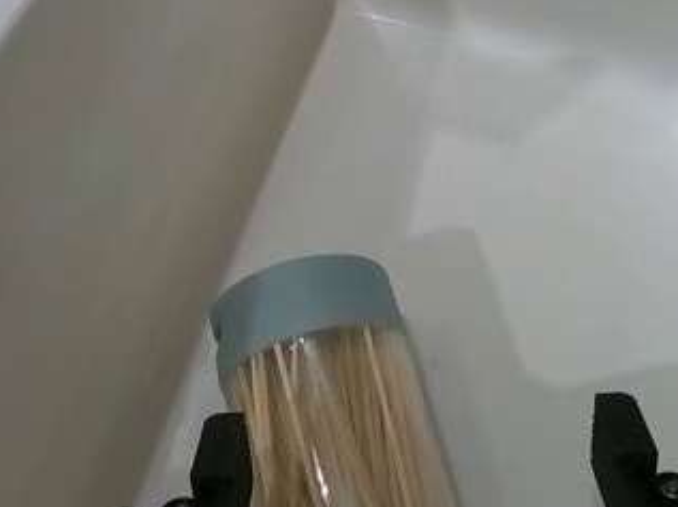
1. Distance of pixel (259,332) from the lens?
21cm.
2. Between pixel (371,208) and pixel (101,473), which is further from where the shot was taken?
Pixel (371,208).
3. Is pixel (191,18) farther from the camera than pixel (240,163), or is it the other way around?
Pixel (240,163).
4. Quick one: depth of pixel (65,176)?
19cm.
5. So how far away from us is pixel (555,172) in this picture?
28cm.
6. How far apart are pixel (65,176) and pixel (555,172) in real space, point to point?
16cm.
